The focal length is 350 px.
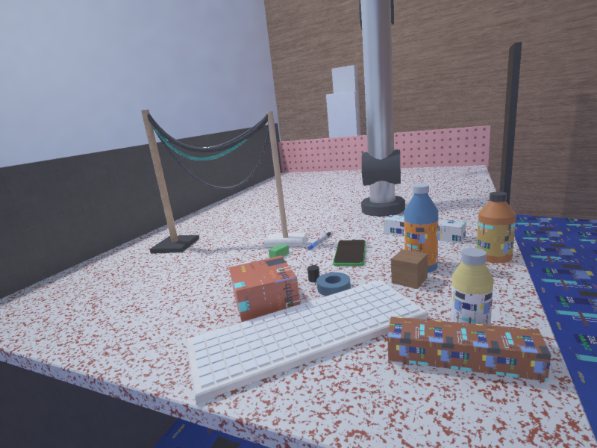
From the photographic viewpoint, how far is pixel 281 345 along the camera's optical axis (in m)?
0.50

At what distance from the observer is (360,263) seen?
0.76 m

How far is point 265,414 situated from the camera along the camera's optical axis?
40.9 cm

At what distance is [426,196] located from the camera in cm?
66.9

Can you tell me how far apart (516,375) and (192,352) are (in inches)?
16.80

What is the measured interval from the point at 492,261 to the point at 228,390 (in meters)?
0.56

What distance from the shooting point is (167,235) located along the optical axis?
1124 millimetres

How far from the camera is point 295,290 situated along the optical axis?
60.4 cm

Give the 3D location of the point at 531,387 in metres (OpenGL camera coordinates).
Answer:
(0.269, -0.189, -0.404)

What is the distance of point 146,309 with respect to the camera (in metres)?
0.68

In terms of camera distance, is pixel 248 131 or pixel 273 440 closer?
pixel 273 440

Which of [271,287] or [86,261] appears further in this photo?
[86,261]

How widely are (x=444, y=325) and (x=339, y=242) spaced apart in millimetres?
434

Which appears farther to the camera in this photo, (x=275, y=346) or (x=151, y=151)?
(x=151, y=151)

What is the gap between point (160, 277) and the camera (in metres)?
0.82

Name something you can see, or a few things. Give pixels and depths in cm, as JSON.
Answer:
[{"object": "box", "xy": [263, 287], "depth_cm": 58.5}, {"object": "phone", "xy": [350, 253], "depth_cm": 80.8}, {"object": "bottle", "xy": [472, 289], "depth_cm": 46.6}, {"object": "cap", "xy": [313, 273], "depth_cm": 70.2}]

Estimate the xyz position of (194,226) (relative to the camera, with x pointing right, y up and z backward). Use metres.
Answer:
(-0.353, -0.009, -1.189)

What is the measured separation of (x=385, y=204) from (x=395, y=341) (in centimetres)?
66.4
